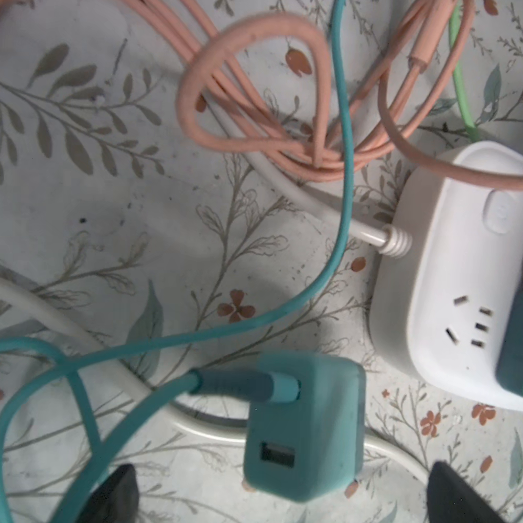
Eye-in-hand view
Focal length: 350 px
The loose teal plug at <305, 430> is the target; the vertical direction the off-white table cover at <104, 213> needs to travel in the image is down.
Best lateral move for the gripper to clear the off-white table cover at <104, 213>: right.
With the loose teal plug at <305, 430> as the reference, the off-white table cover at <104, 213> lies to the left in the picture.
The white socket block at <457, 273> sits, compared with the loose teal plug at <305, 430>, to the right in the photo.
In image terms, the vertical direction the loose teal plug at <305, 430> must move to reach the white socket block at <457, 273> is up.
